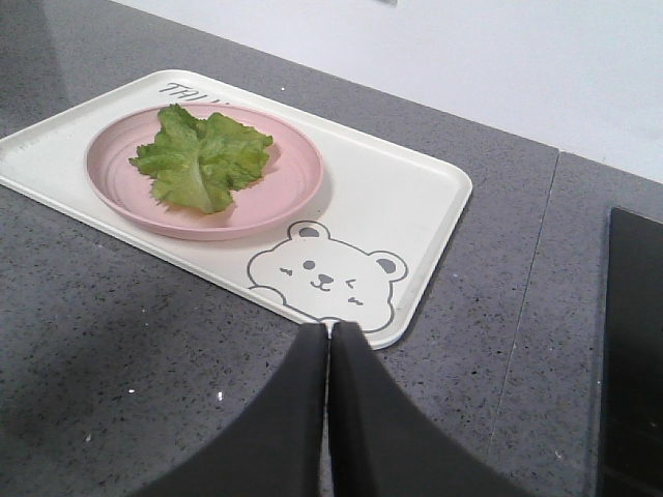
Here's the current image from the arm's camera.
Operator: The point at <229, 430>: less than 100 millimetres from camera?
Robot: yes
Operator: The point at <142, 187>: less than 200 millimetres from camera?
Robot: no
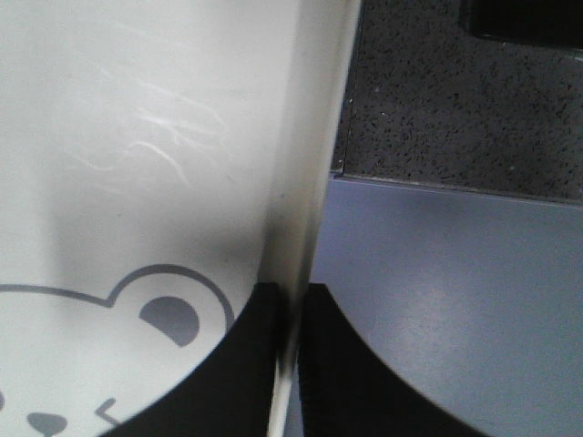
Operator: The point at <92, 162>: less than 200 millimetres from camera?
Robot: yes
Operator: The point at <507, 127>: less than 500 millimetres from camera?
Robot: yes
